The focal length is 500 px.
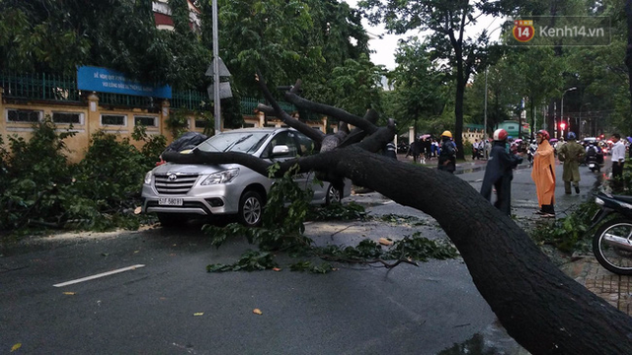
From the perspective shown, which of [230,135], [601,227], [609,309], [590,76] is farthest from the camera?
[590,76]

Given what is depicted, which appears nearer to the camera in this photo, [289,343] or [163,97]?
[289,343]

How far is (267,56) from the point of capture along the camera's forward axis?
16469 millimetres

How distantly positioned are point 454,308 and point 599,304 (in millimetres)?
2479

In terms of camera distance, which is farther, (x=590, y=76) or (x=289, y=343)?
(x=590, y=76)

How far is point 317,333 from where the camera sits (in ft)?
13.2

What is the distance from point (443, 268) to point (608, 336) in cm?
404

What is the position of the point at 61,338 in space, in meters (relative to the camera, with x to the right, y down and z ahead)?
(-1.98, 1.25, 3.86)

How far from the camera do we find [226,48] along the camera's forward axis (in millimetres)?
17750

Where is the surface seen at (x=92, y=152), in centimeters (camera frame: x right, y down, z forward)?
(-636, -72, 1413)

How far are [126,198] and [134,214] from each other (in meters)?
0.83

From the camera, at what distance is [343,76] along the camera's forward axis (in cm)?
2352

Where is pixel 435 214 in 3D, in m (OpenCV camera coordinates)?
(0.84, 0.26, 3.47)

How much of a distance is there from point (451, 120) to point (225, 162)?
141ft

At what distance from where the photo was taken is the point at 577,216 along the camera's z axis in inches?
346

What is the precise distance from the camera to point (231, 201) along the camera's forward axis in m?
8.06

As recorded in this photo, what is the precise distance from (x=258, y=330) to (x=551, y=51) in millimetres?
42260

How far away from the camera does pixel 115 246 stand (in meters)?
7.41

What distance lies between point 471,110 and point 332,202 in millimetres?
50008

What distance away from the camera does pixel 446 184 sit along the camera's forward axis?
3.51 m

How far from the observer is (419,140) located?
112 feet

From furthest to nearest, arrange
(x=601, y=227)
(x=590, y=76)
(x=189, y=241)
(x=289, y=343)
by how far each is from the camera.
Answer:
(x=590, y=76)
(x=189, y=241)
(x=601, y=227)
(x=289, y=343)

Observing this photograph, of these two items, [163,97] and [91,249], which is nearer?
[91,249]
